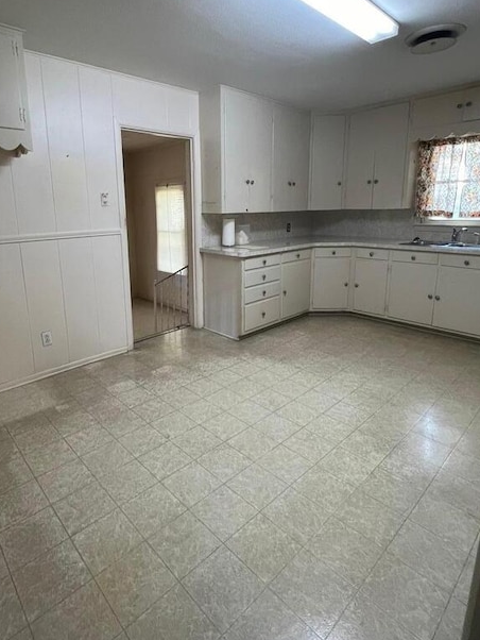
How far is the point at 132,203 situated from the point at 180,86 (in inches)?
95.6

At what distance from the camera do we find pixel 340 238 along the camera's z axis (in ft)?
17.0

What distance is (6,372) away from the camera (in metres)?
2.77

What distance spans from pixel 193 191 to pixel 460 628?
358 centimetres

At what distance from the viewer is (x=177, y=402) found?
8.92 feet

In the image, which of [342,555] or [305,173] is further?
[305,173]

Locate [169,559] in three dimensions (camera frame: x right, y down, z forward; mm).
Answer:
(-305, 975, 1596)

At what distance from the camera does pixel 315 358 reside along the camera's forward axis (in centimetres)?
352

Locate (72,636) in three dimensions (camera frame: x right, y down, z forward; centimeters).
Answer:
(-58, 107, 132)

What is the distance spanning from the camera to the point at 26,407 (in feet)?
8.46

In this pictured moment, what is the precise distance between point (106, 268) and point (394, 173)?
345cm

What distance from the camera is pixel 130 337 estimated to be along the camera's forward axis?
358cm

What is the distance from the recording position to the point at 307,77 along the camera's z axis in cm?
314

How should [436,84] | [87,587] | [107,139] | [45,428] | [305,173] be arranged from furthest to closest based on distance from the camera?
[305,173]
[436,84]
[107,139]
[45,428]
[87,587]

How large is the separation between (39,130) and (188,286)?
2.20 metres

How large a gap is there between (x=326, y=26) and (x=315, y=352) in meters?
2.64

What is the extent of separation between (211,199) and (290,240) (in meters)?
1.58

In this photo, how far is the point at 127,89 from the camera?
9.67 ft

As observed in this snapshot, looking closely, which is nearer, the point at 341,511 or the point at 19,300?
the point at 341,511

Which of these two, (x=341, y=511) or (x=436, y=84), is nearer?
(x=341, y=511)

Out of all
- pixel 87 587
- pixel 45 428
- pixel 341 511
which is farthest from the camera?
pixel 45 428

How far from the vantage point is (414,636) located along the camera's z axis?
4.65ft

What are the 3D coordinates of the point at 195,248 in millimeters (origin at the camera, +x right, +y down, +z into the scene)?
(-513, -836, 3972)
